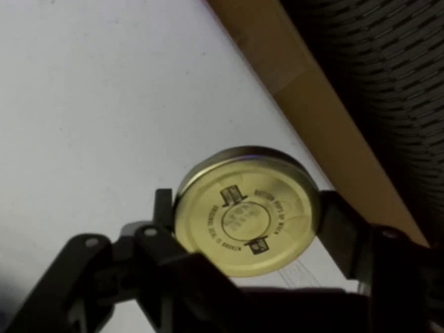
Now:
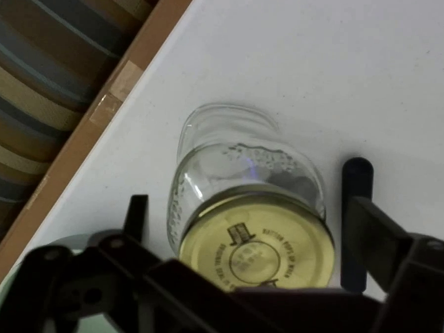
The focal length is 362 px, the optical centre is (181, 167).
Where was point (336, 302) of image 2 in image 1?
on the gripper
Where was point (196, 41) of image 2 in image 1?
out of view
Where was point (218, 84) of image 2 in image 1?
out of view
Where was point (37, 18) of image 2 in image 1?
out of view
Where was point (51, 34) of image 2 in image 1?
out of view
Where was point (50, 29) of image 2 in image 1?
out of view
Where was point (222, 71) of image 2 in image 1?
out of view
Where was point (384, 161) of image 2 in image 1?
hidden
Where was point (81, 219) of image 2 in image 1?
out of view
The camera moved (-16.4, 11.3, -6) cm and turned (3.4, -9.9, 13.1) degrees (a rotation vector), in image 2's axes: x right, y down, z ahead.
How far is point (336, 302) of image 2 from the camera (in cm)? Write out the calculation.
Match in image 1: it moves with the camera, so can't triangulate
Estimated depth ≈ 9.2 cm
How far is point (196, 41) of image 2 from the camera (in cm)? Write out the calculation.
Match in image 1: out of view, so can't triangulate
Estimated depth ≈ 29.5 cm
